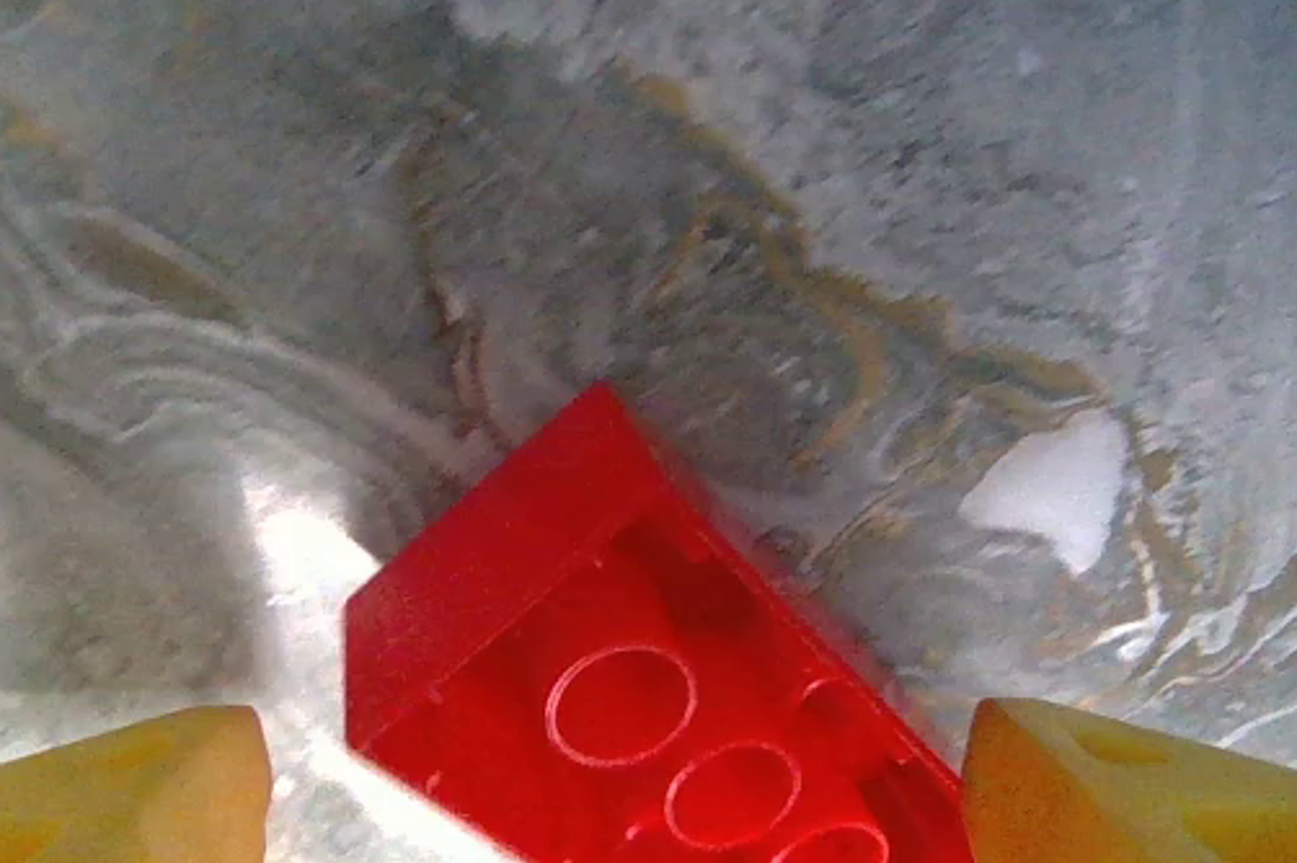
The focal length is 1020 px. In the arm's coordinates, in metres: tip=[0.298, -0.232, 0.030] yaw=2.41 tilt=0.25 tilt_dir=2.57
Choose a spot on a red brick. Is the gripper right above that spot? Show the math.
Red brick: at (611, 636)
Where the gripper would land: (610, 760)
Offset right in the picture ≈ -0.002 m
Offset up in the picture ≈ 0.019 m
Picture right, in the arm's axes = (cos(yaw), sin(yaw)) = (cos(2.41), sin(2.41)) = (-0.744, 0.668)
Picture up, in the arm's axes = (-sin(yaw), cos(yaw)) = (-0.668, -0.744)
Move = offset right × picture right + offset up × picture up = -0.002 × (-0.744, 0.668) + 0.019 × (-0.668, -0.744) = (-0.011, -0.015) m
New position = tip + move = (0.298, -0.232) + (-0.011, -0.015) = (0.287, -0.247) m
Length of the move = √((-0.011)² + (-0.015)²) = 0.019 m
Lined up (within 0.02 m)? 0.019 < 0.02, so yes
